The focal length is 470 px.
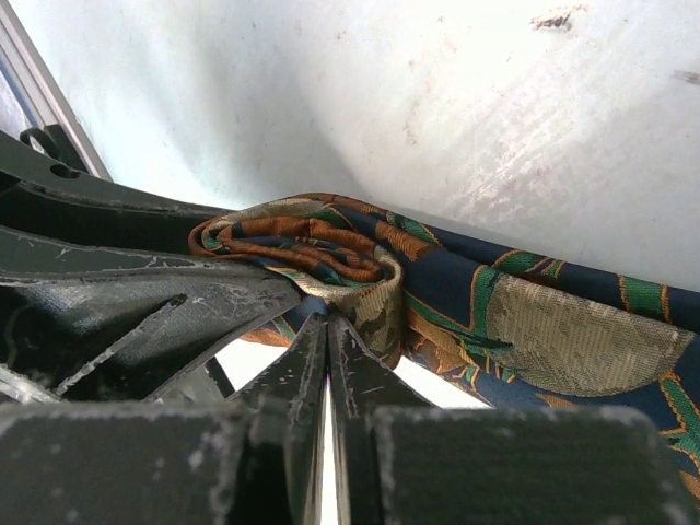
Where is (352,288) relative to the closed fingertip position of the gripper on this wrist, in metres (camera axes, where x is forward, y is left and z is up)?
(-0.016, -0.008, 0.011)

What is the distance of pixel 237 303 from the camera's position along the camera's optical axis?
0.478ft

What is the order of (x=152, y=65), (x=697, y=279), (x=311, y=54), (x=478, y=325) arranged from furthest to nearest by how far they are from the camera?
1. (x=152, y=65)
2. (x=311, y=54)
3. (x=478, y=325)
4. (x=697, y=279)

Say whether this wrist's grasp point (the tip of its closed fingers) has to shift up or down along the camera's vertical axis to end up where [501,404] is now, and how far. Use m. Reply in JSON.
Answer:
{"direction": "down", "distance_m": 0.021}

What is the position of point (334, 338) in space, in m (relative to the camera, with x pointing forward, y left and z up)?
(0.117, 0.004, -0.019)

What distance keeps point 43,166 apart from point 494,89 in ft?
0.466

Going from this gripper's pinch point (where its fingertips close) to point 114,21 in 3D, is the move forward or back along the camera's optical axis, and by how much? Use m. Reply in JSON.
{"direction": "forward", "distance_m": 0.074}

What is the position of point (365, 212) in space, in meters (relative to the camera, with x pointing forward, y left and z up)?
(0.146, -0.005, 0.015)

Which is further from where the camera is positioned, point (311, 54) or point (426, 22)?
point (311, 54)

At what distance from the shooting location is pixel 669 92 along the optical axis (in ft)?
0.289

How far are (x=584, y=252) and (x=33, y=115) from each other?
1.374 feet

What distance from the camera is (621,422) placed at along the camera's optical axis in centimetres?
3.4

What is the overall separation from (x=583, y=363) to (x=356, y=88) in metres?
0.093

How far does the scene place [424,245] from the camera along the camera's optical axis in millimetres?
129

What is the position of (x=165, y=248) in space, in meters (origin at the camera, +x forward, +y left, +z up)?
(0.158, 0.063, 0.005)

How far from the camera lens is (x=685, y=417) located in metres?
0.091

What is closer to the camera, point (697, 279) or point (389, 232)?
point (697, 279)

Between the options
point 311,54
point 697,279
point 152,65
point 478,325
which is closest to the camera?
point 697,279

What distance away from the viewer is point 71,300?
0.132 metres

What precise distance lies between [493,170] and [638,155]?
0.102 ft

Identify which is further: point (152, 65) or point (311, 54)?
point (152, 65)

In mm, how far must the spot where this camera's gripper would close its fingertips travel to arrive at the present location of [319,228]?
29

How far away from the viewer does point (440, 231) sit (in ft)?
0.429

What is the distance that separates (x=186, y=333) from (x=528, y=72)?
0.121m

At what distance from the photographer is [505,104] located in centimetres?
10.9

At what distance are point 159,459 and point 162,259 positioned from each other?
0.368ft

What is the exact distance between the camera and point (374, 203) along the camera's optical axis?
0.488 ft
